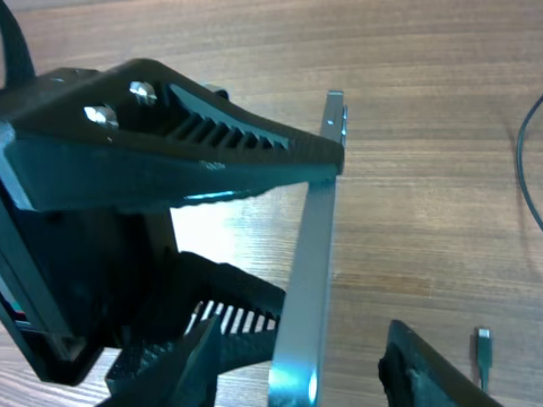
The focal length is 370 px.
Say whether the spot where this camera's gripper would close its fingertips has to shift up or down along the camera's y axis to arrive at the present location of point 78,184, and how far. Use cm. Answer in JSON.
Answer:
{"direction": "up", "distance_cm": 3.9}

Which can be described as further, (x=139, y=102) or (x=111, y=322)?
(x=111, y=322)

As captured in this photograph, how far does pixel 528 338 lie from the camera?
291mm

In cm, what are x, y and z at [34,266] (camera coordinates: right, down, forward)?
(-6.3, 1.7, 10.2)

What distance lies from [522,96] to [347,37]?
0.20m

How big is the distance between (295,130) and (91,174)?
58mm

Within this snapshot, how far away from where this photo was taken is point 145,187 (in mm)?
93

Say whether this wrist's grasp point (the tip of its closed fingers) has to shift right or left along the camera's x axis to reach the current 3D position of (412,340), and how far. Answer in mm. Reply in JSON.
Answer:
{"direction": "right", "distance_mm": 22}

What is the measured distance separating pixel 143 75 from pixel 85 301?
7.3 centimetres

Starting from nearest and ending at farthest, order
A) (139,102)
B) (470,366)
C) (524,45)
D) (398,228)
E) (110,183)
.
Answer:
(110,183), (139,102), (470,366), (398,228), (524,45)

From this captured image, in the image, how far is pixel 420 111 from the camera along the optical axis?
0.38 meters

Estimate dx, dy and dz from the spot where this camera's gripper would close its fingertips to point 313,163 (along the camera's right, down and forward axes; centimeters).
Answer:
(0.4, -4.6, 0.8)

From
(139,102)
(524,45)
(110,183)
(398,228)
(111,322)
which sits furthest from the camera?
(524,45)

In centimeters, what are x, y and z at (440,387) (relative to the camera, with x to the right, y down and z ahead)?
(2.8, 3.1, 5.9)

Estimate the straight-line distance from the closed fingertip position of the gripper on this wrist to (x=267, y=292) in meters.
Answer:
0.07

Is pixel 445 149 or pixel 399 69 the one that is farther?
pixel 399 69

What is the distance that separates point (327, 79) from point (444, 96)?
13.2 cm

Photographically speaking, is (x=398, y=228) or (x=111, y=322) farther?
(x=398, y=228)

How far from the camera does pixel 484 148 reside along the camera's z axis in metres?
0.35

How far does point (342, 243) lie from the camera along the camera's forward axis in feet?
1.18

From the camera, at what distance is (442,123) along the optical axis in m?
0.37

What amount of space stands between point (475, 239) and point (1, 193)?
1.143 ft

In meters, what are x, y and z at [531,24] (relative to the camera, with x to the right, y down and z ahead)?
(0.286, -0.198, 0.377)

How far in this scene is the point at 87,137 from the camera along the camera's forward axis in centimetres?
8.6

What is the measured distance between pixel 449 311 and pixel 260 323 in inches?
9.10

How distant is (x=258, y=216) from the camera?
394 millimetres

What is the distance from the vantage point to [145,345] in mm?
144
